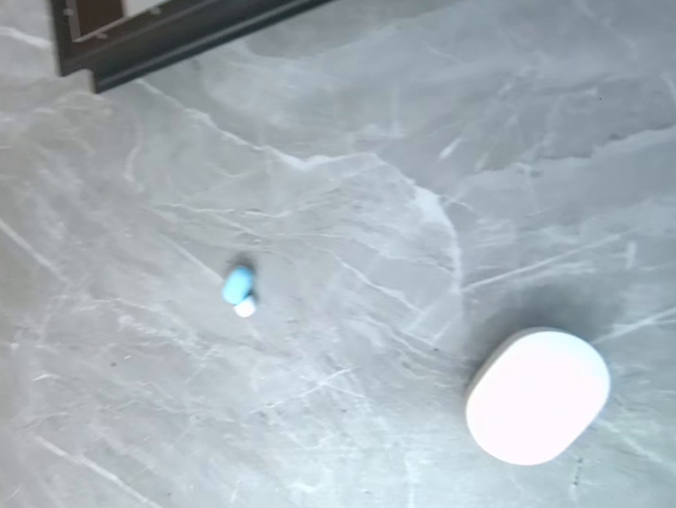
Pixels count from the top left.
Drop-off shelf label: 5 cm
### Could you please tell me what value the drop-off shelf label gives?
5 cm

### Estimate the distance from the camera to pixel (464, 34).
Approx. 27.6 centimeters

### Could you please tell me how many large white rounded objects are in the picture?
There is one large white rounded object.

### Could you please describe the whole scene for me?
The view looks down on a grey surface with pale, marble-like veins. A small blue and white item that looks like an earbud lies left of centre, and a smooth white rounded object sits at the lower right. Part of a dark-edged object comes into view at the top left.

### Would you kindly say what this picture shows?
It shows a smooth white rounded object and a small blue and white item resting on a grey marbled surface, with part of a dark-edged object at the top left.

